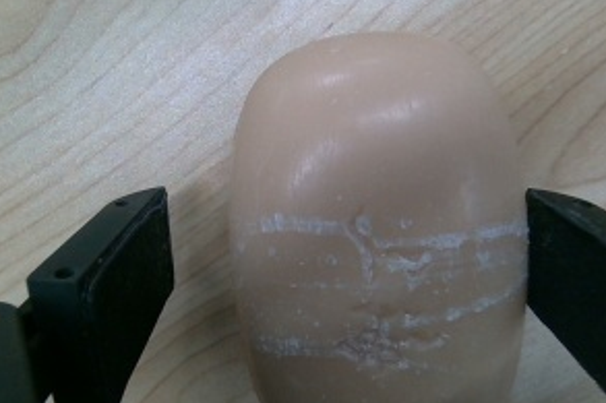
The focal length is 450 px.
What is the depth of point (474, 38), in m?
0.097
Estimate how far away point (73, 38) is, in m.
0.101
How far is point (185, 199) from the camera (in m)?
0.107
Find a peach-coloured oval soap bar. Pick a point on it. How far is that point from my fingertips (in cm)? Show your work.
Where the fingertips would meet: pixel (338, 214), depth ~ 11.2 cm
Peach-coloured oval soap bar: pixel (379, 215), depth ~ 6.9 cm
Ahead = object depth - fingertip depth = 6.9 - 11.2 = -4.3 cm
Right of the fingertips ~ 0.3 cm
Down from the fingertips ~ -0.1 cm
Straight-line distance = sqrt(ahead**2 + right**2 + down**2) = sqrt((-4.3)**2 + 0.3**2 + (-0.1)**2) = 4.3 cm
